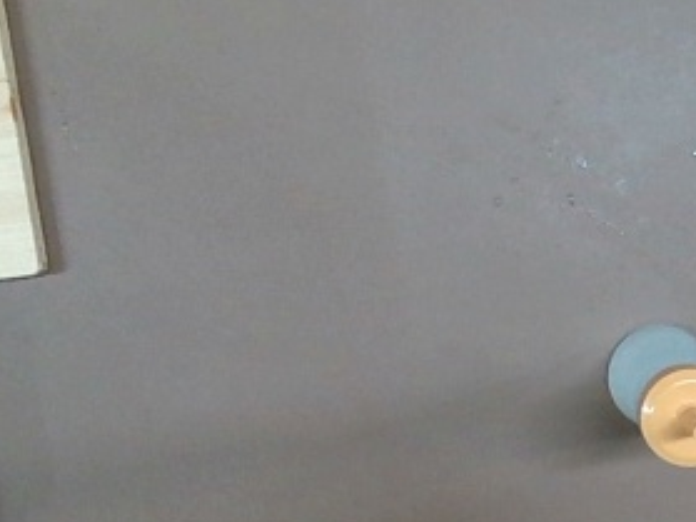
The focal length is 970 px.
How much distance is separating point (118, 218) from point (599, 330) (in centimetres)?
34.3

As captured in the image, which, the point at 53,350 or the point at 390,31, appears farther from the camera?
the point at 53,350

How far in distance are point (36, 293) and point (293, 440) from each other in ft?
0.683

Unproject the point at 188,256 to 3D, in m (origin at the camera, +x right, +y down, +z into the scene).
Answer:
(-0.108, -0.002, 0.705)

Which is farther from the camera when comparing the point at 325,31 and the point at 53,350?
the point at 53,350

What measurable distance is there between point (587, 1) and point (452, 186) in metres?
0.151

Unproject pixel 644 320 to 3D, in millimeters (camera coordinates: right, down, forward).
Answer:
(202, 40, 639)

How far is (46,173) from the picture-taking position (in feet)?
2.372

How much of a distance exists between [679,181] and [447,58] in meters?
0.176

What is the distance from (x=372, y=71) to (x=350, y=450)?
26.1 centimetres

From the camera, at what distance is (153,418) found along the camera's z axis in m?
0.713

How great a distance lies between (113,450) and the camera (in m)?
0.720

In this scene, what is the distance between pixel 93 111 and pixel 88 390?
0.639ft

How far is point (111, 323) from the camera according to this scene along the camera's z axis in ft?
2.354

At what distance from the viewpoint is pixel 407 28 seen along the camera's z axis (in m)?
0.668

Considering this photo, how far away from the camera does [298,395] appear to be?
0.691 meters

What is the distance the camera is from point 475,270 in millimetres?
663

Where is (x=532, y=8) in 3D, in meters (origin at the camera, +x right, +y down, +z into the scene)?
(0.124, -0.167, 0.650)

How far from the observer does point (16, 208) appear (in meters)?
0.711

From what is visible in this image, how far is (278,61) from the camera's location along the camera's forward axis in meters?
0.687
